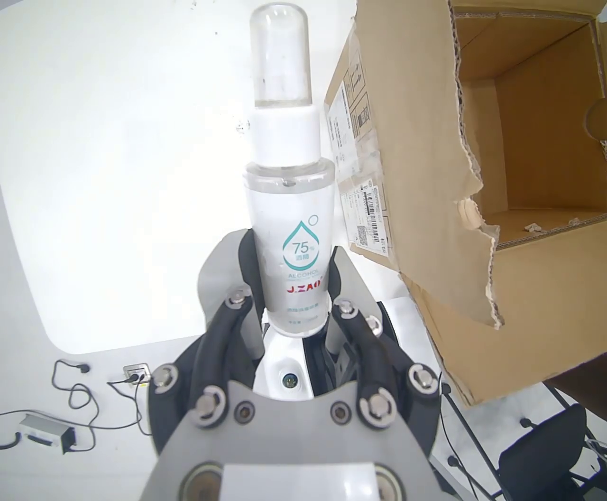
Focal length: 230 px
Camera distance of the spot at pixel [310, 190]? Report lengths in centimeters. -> 9.0 cm or so.
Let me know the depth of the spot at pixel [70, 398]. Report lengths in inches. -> Its depth is about 38.9 in.
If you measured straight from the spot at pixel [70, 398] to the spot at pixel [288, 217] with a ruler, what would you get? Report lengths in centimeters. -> Best guess: 157.6 cm.
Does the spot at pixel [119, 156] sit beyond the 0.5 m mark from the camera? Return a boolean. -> false
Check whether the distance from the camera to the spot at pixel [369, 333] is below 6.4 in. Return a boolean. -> true
